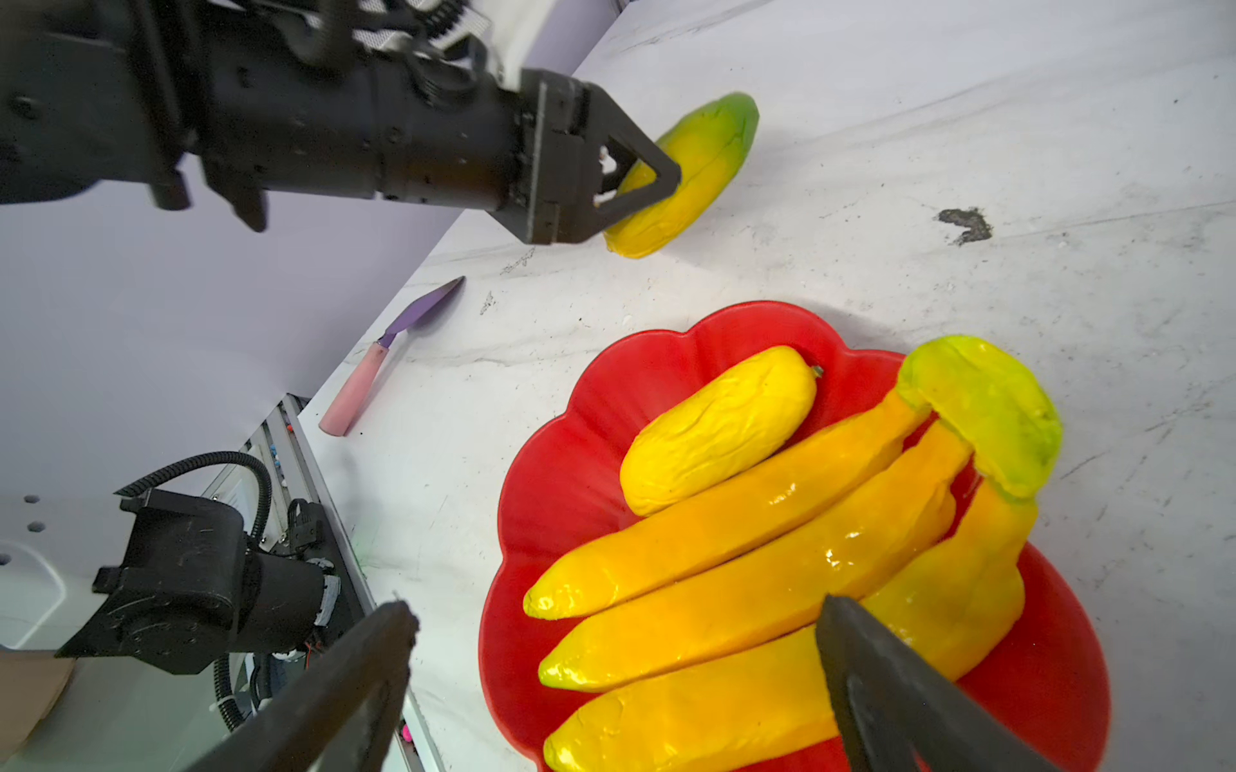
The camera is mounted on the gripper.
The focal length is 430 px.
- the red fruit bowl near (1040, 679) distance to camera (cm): 14
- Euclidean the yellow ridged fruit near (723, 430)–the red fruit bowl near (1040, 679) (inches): 5
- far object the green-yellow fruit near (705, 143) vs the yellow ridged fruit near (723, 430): green-yellow fruit
